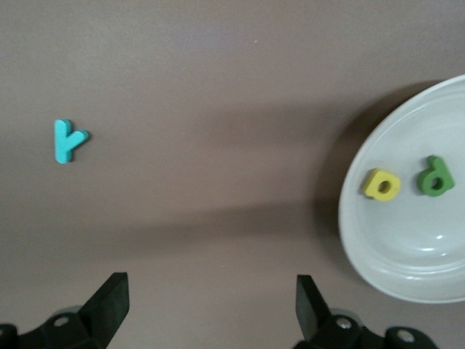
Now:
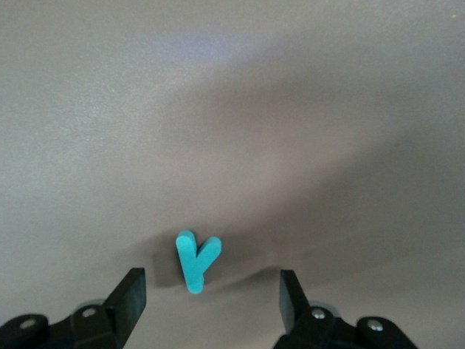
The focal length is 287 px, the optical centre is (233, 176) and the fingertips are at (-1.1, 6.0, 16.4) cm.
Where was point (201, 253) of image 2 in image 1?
[70, 136]
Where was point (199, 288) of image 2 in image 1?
[64, 160]
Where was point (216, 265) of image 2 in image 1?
[81, 149]
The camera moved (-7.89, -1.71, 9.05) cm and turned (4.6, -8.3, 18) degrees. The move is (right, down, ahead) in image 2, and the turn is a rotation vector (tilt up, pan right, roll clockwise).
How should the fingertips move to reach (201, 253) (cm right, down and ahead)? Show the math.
In image 1: (70, 136)
Lens distortion: small
With the camera's turn undone = (70, 136) rotated by (-4.6, 8.3, -18) degrees = (120, 203)
Disparity in x = 120 - 201 = -81 px
Pixels from centre = 120 - 233 = -113 px
Depth = (focal length * move right - pixels from centre * move ahead) / disparity = (287 * (-7.89) - (-113) * 9.05) / (-81) = (-2264.43 - (-1022.65)) / (-81) = -1241.78 / (-81) = 15.3 cm
Right of the camera = (x - centre x) * depth / focal length = (201 - 233) * 15.3 / 287 = -1.7 cm
Down from the camera = (y - centre y) * depth / focal length = (253 - 176) * 15.3 / 287 = 4.1 cm
From the fingertips = (right, down, depth) - fingertips = (-1.7, 4.1, 15.3) - (-1.1, 6.0, 16.4) = (-0.6, -1.9, -1.1) cm
Between the fingers? no
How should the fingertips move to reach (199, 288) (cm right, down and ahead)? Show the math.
In image 1: (64, 160)
Lens distortion: small
With the camera's turn undone = (64, 160) rotated by (-4.6, 8.3, -18) degrees = (121, 226)
Disparity in x = 121 - 199 = -78 px
Pixels from centre = 121 - 233 = -112 px
Depth = (focal length * move right - pixels from centre * move ahead) / disparity = (287 * (-7.89) - (-112) * 9.05) / (-78) = (-2264.43 - (-1013.6)) / (-78) = -1250.83 / (-78) = 16.0 cm
Right of the camera = (x - centre x) * depth / focal length = (199 - 233) * 16.0 / 287 = -1.9 cm
Down from the camera = (y - centre y) * depth / focal length = (288 - 176) * 16.0 / 287 = 6.2 cm
From the fingertips = (right, down, depth) - fingertips = (-1.9, 6.2, 16.0) - (-1.1, 6.0, 16.4) = (-0.8, 0.2, -0.4) cm
Between the fingers? yes
